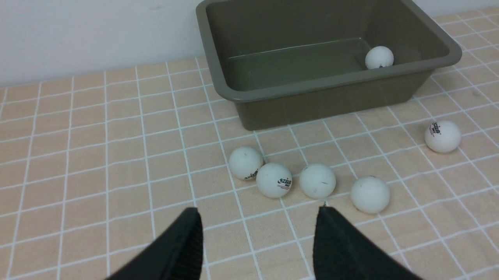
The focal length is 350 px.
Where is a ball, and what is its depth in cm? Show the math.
Pixel: (317, 178)
Edges: (299, 181), (335, 181)
Apparent size = 335 - 299 = 36 px
Physical size: about 3.9 cm
Distance from the camera = focal length * physical size / apparent size = 350 * 3.9 / 36 = 37.9 cm
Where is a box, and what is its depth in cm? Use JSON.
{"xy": [286, 47], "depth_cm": 58.3}
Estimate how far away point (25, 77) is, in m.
0.549
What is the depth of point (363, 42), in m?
0.592
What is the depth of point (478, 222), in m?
0.378
